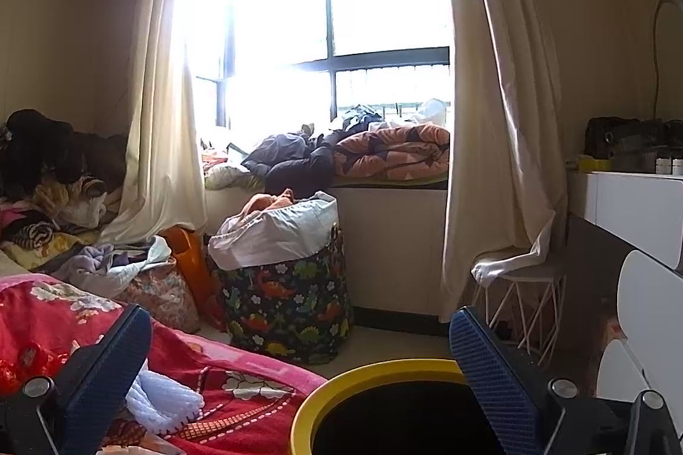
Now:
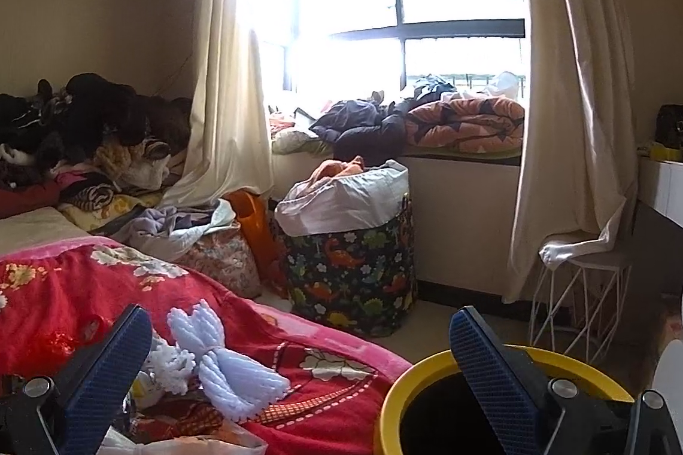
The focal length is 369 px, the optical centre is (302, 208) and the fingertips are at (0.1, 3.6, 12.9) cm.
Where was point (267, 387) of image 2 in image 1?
[183, 403]
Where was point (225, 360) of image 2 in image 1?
[146, 380]
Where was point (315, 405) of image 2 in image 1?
[235, 422]
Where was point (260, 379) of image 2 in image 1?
[177, 396]
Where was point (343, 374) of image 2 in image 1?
[263, 393]
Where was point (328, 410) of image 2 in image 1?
[247, 426]
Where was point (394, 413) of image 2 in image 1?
[305, 426]
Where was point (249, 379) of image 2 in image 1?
[168, 397]
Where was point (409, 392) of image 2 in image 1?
[322, 406]
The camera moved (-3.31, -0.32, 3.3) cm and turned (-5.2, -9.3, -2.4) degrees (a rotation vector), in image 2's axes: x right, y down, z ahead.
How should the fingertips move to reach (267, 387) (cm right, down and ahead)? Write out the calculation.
Same point in image 1: (183, 403)
Lens distortion: too large to triangulate
Depth by eye ≈ 25.1 cm
Right of the camera ≈ -2.6 cm
Down from the camera ≈ 13.4 cm
Offset = (right, down, depth) - fingertips = (-2.6, 13.4, 25.1) - (0.1, 3.6, 12.9) = (-2.7, 9.8, 12.2) cm
If I closed now, would that point be between the fingertips? no
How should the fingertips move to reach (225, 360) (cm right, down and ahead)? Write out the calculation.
Same point in image 1: (146, 380)
Lens distortion: too large to triangulate
Depth by eye ≈ 28.2 cm
Right of the camera ≈ -6.4 cm
Down from the camera ≈ 12.7 cm
Offset = (right, down, depth) - fingertips = (-6.4, 12.7, 28.2) - (0.1, 3.6, 12.9) = (-6.5, 9.1, 15.3) cm
If I closed now, would that point be between the fingertips? no
